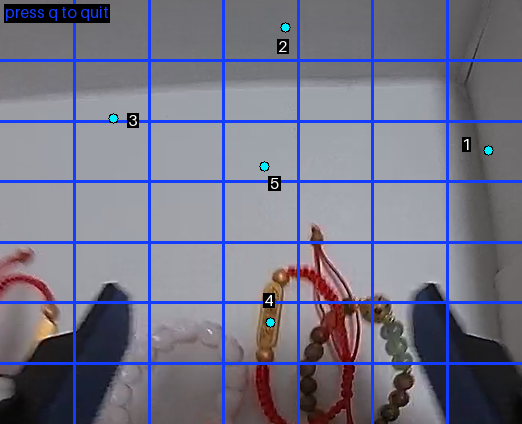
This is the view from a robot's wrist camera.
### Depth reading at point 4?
Approx. 0.217 m.

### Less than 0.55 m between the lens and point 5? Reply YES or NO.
YES.

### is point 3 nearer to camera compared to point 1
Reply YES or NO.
NO.

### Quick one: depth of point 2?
Approx. 0.229 m.

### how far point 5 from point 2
Approx. 0.071 m.

